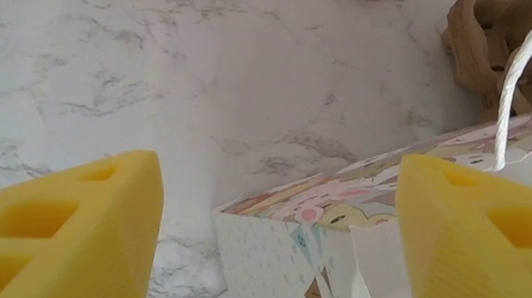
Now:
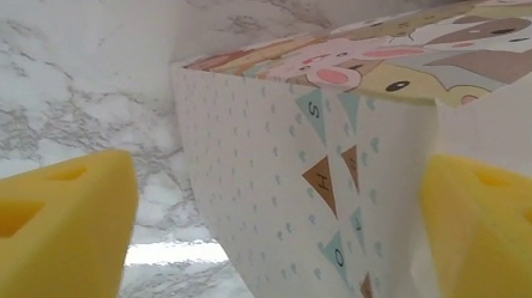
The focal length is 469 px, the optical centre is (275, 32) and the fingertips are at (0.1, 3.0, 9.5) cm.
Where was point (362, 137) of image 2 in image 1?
[325, 257]
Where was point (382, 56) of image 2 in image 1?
[345, 196]
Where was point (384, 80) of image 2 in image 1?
[332, 215]
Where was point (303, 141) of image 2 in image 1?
[300, 267]
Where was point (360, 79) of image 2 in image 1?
[321, 215]
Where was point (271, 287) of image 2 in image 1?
out of view
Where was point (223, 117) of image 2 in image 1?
[251, 254]
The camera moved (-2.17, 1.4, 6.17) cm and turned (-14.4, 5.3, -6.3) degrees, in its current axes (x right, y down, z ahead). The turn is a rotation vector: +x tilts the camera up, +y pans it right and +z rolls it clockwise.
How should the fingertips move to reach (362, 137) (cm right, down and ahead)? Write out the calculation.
Same point in image 1: (325, 257)
Lens distortion: small
With the camera's turn undone = (325, 257) rotated by (14.4, -5.3, 6.3) degrees = (262, 126)
Shift in x = 262 − 362 = -100 px
Pixels from centre = 262 − 275 = -13 px
Depth = (focal length × move right − pixels from centre × move ahead) / shift = (469 × (-2.17) − (-13) × 6.17) / (-100) = (-1017.73 − (-80.21)) / (-100) = -937.52 / (-100) = 9.4 cm
Right of the camera = (x − centre x) × depth / focal length = (362 − 275) × 9.4 / 469 = 1.7 cm
Down from the camera = (y − centre y) × depth / focal length = (137 − 32) × 9.4 / 469 = 2.1 cm
Offset = (right, down, depth) − fingertips = (1.7, 2.1, 9.4) − (0.1, 3.0, 9.5) = (1.6, -0.9, -0.1) cm
Would closing now pinch that exact spot? yes
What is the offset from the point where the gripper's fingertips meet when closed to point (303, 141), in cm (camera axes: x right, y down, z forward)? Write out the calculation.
Same point in image 1: (300, 267)
Lens distortion: small
With the camera's turn undone = (300, 267) rotated by (14.4, -5.3, 6.3) degrees = (239, 133)
Shift in x = 239 − 303 = -64 px
Pixels from centre = 239 − 275 = -36 px
Depth = (focal length × move right − pixels from centre × move ahead) / shift = (469 × (-2.17) − (-36) × 6.17) / (-64) = (-1017.73 − (-222.12)) / (-64) = -795.61 / (-64) = 12.4 cm
Right of the camera = (x − centre x) × depth / focal length = (303 − 275) × 12.4 / 469 = 0.7 cm
Down from the camera = (y − centre y) × depth / focal length = (141 − 32) × 12.4 / 469 = 2.9 cm
Offset = (right, down, depth) − fingertips = (0.7, 2.9, 12.4) − (0.1, 3.0, 9.5) = (0.6, -0.1, 2.9) cm
Would closing now pinch that exact spot? no
